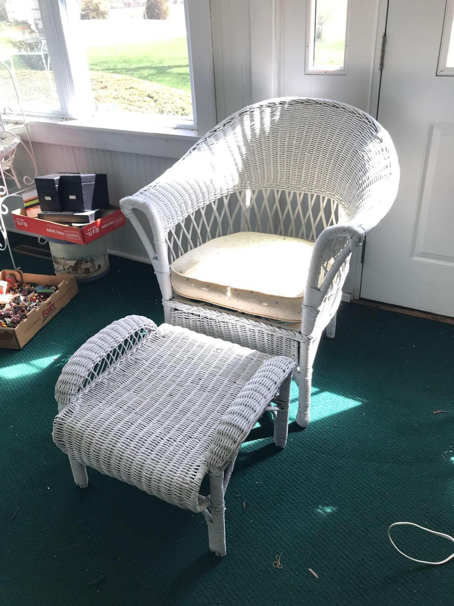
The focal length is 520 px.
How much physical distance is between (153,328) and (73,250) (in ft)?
3.47

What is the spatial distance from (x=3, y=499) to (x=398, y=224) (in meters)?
1.70

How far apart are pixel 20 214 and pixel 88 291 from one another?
0.48 meters

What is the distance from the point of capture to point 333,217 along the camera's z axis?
1.85 metres

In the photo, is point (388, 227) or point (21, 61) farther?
point (21, 61)

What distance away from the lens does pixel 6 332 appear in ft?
6.90

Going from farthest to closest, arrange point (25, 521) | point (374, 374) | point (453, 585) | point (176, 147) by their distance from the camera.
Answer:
point (176, 147) > point (374, 374) > point (25, 521) > point (453, 585)

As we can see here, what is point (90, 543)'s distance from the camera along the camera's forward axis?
4.48 ft

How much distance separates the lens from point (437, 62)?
178cm

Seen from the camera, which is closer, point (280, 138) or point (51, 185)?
point (280, 138)

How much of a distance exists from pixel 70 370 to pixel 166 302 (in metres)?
0.45

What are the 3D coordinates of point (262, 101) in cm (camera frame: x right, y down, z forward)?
(13, -76, 198)

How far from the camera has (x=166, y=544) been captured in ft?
4.44

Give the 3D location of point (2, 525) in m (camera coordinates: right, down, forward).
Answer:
(-0.61, 0.61, 1.43)

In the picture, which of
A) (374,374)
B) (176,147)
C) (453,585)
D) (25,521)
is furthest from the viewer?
(176,147)

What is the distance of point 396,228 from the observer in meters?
2.11

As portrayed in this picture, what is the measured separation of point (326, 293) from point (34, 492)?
1.02 meters

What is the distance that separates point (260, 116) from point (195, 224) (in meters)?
0.46

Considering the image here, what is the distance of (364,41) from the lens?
1846 millimetres

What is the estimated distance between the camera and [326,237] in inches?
52.1

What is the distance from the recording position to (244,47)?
202 cm

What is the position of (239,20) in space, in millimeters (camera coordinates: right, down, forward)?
(47, -1071, 1985)

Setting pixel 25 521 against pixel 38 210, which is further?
pixel 38 210
